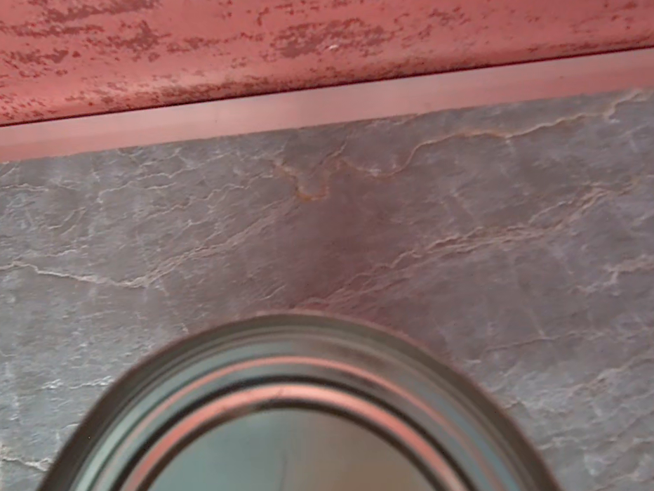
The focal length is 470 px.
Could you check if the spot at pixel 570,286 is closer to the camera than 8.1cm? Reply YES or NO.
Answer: NO
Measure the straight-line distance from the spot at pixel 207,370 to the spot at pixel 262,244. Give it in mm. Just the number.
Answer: 126
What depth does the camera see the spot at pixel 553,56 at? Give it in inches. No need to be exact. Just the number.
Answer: 10
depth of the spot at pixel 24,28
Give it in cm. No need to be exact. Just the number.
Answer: 19
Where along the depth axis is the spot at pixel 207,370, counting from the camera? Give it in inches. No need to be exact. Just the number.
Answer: 3
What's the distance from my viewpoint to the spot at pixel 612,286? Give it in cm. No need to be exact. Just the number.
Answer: 19
